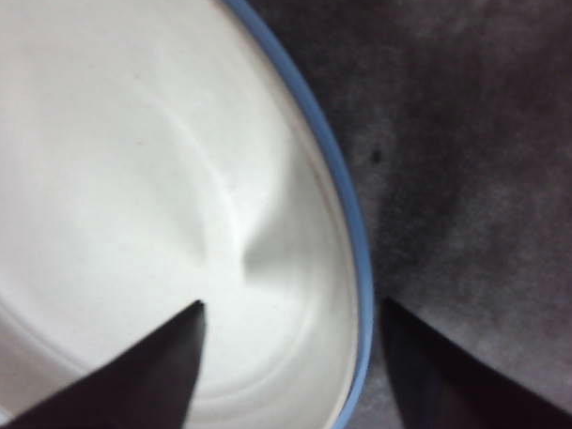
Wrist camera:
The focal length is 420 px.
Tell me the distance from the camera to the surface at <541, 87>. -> 9.2 cm
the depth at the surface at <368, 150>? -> 11.3 cm
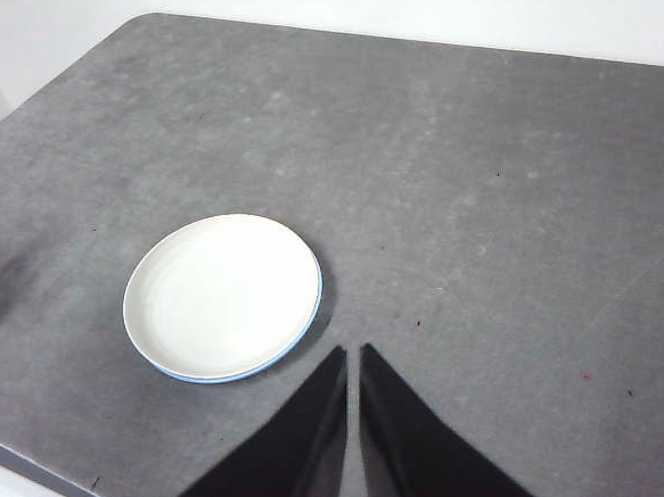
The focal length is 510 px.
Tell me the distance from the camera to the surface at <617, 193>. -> 58.9 cm
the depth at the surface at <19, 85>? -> 138.6 cm
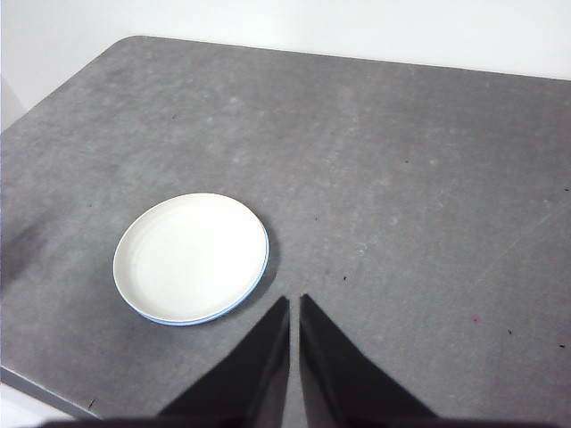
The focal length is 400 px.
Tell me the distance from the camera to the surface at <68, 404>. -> 45.9 cm
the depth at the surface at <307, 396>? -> 11.1 cm
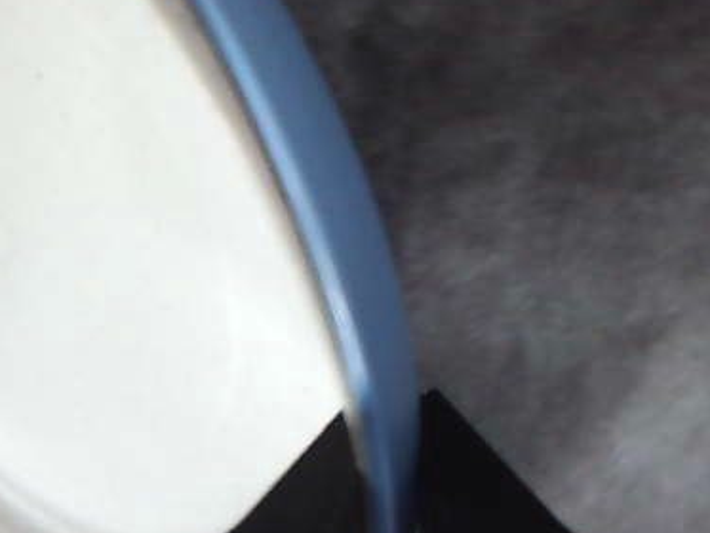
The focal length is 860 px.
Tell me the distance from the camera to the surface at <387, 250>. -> 10.1 cm
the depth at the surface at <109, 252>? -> 15.4 cm
